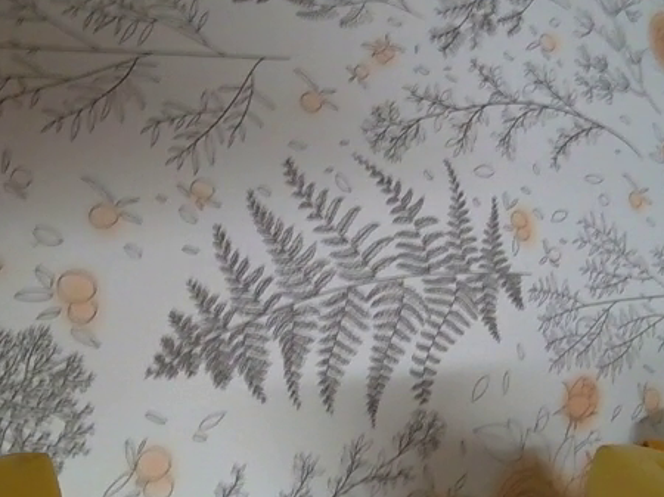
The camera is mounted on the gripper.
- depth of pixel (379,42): 24.1cm
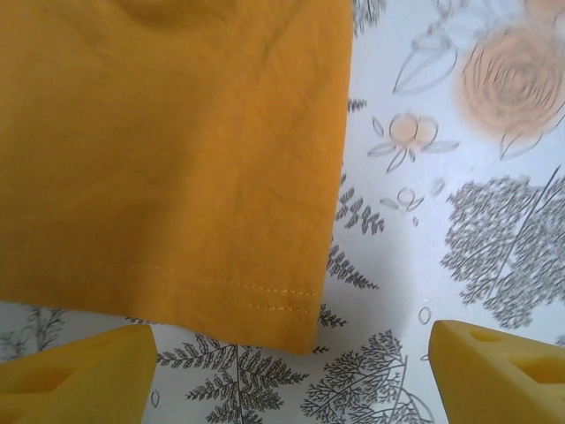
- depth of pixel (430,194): 12.5cm
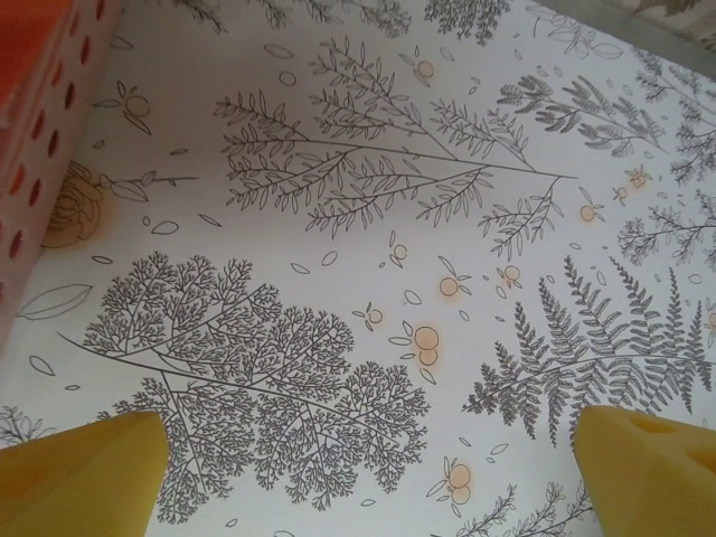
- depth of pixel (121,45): 15.2cm
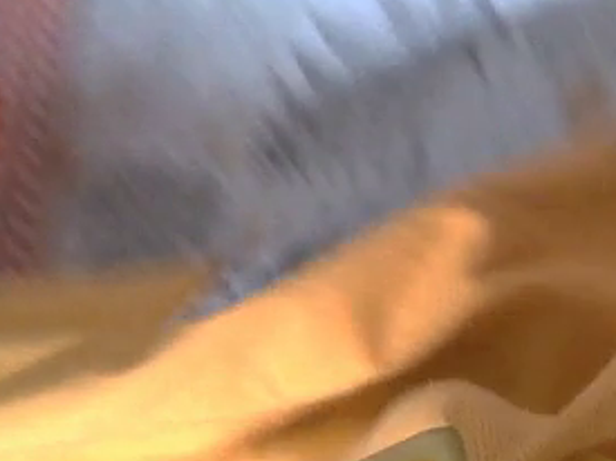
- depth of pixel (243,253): 44.3cm
